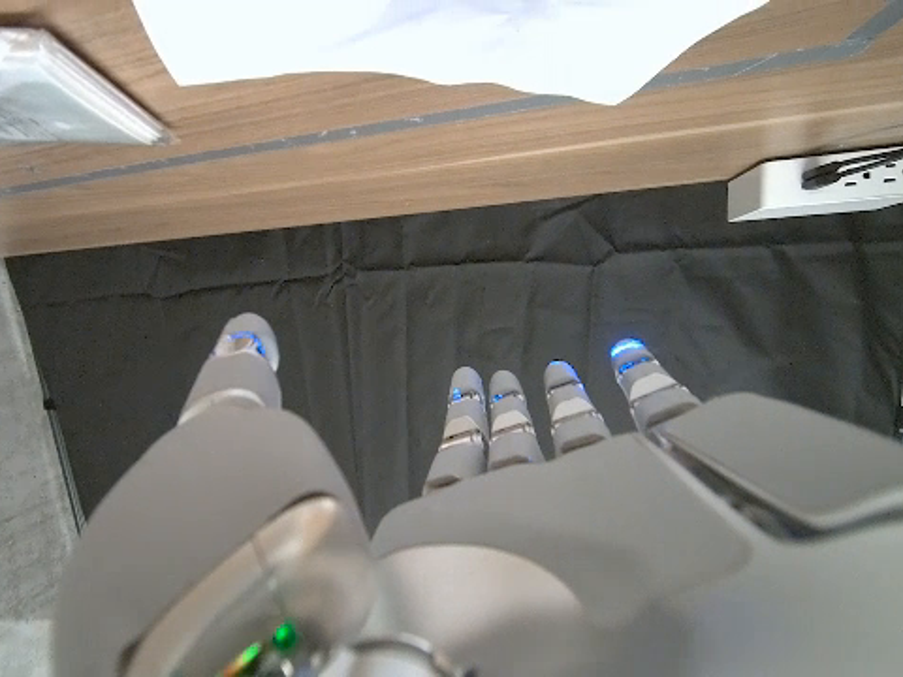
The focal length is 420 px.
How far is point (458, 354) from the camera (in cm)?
69.4
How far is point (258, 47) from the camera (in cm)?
20.9
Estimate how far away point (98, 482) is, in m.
1.001
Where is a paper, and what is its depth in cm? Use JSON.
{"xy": [574, 47], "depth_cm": 22.9}
